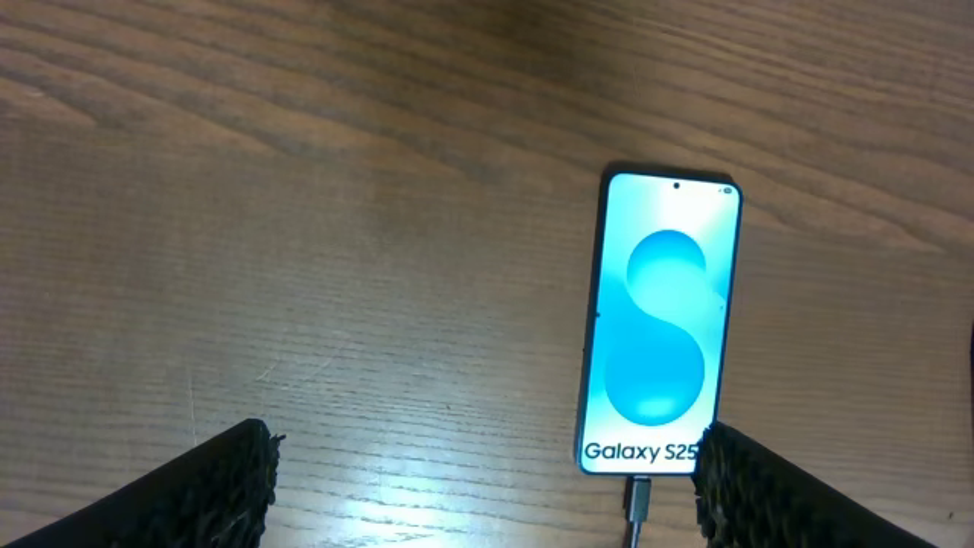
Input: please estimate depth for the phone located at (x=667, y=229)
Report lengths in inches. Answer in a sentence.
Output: The z-distance from the camera to the phone located at (x=667, y=229) is 9.9 inches.
